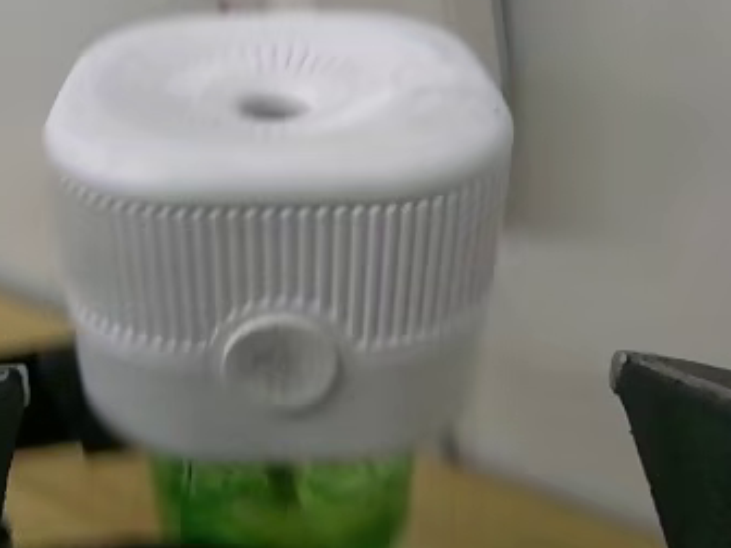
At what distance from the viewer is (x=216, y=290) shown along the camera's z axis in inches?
3.83

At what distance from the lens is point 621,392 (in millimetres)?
110

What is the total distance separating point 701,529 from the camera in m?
0.090

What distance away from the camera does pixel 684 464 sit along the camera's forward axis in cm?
9.4
